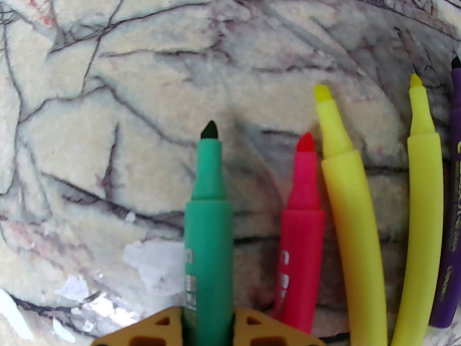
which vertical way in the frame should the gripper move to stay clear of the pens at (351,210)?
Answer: Down.
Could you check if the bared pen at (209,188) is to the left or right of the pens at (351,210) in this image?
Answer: Left.
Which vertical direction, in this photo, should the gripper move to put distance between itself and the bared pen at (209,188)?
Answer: Down.
